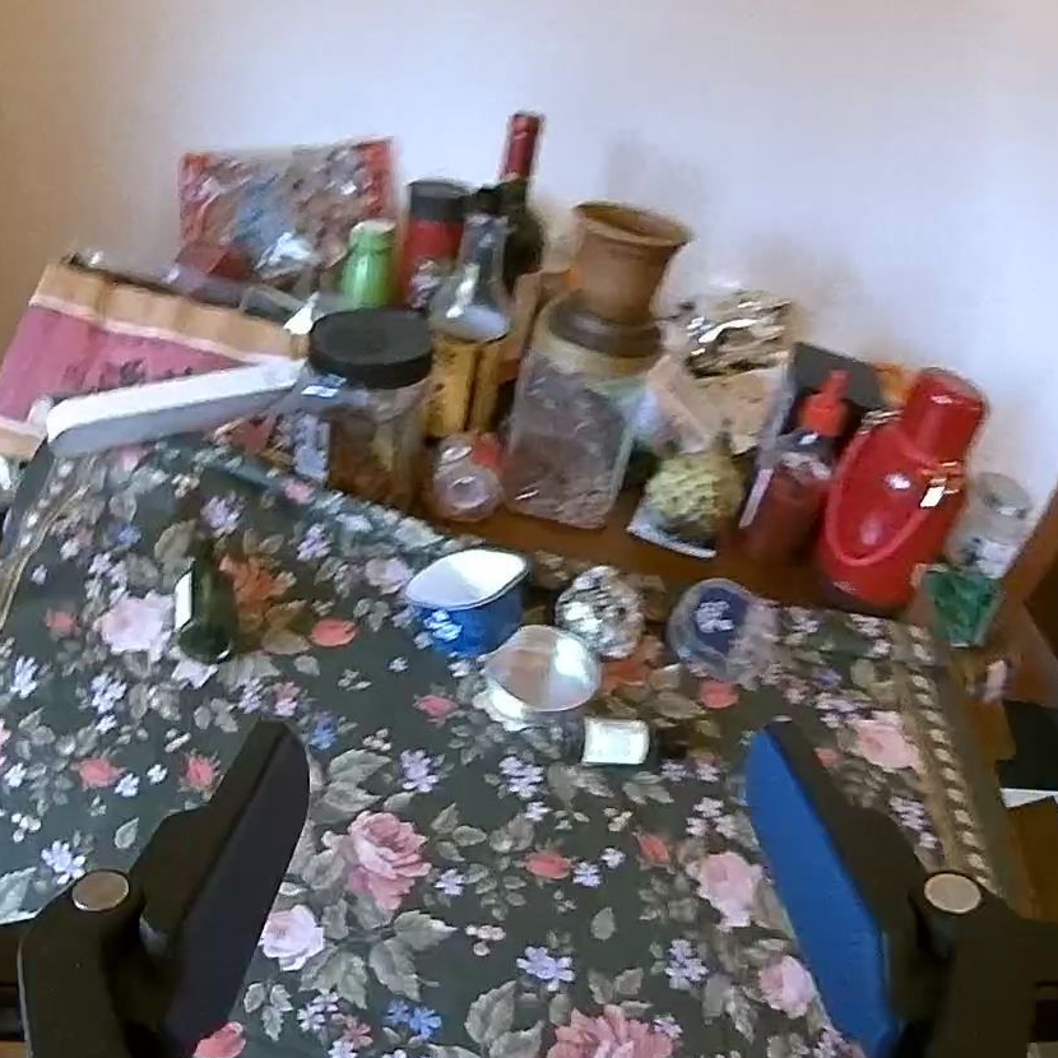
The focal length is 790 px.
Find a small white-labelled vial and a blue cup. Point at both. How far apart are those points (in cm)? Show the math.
Small white-labelled vial: at (612, 741), depth ≈ 44.3 cm
Blue cup: at (464, 593), depth ≈ 47.9 cm
Gap across the image ≈ 12.1 cm
Depth gap = 47.9 - 44.3 = 3.6 cm
Distance = √(gap across the image² + depth gap²) = √(12.1² + 3.6²) = 12.6 cm
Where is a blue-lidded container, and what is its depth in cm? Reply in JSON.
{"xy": [719, 623], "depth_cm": 54.2}
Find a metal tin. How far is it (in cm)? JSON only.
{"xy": [543, 672], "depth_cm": 49.1}
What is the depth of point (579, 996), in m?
0.34
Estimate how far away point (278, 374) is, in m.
0.57
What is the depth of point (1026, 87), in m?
0.61
